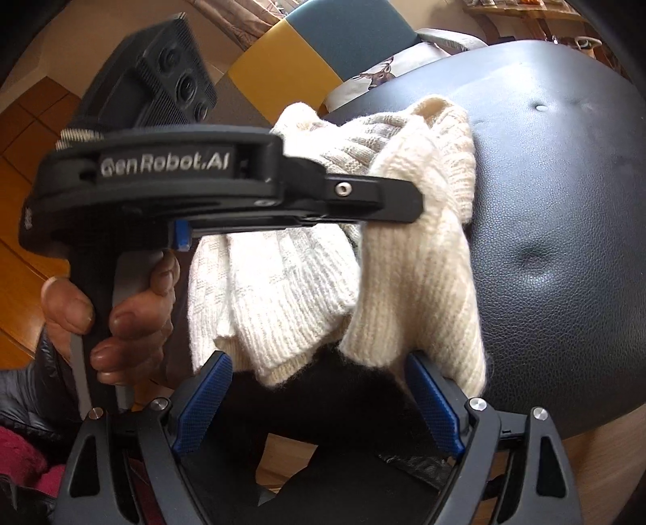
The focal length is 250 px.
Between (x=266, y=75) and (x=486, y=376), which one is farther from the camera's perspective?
(x=266, y=75)

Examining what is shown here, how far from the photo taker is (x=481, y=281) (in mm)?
128

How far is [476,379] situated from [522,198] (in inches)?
5.30

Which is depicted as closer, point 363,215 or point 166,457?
point 166,457

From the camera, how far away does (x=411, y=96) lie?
0.933 feet

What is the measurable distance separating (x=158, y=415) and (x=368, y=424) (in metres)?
0.13

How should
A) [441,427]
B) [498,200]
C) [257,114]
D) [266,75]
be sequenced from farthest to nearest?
[257,114] → [266,75] → [498,200] → [441,427]

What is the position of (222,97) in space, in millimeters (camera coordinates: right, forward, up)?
(-446, 858, 865)

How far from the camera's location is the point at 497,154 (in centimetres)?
15.0

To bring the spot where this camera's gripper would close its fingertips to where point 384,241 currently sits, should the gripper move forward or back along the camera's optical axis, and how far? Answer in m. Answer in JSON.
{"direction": "back", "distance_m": 0.037}

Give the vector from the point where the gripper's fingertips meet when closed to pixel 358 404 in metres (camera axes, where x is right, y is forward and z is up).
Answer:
(0.027, 0.024, -0.047)

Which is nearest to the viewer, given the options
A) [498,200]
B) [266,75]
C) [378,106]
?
[498,200]

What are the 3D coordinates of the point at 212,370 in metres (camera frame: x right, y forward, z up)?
(-0.046, 0.096, -0.039)

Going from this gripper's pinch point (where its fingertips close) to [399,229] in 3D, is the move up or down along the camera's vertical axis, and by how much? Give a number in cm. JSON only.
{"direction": "up", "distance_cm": 5.6}

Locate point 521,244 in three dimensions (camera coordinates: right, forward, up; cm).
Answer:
(12.8, 11.6, 2.4)

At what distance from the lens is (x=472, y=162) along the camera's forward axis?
0.501 feet

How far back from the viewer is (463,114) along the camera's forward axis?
16.4cm

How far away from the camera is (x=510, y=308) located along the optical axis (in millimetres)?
108

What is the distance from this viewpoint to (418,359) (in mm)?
99

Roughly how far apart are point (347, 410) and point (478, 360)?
0.10m

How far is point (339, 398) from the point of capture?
0.532ft

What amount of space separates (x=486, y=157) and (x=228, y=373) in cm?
24.7

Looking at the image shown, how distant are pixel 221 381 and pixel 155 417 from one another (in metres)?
0.04

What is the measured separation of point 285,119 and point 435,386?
18.56 inches

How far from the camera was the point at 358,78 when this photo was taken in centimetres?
62.3

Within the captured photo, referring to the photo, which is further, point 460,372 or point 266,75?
point 266,75

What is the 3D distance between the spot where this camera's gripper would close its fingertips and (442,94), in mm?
359
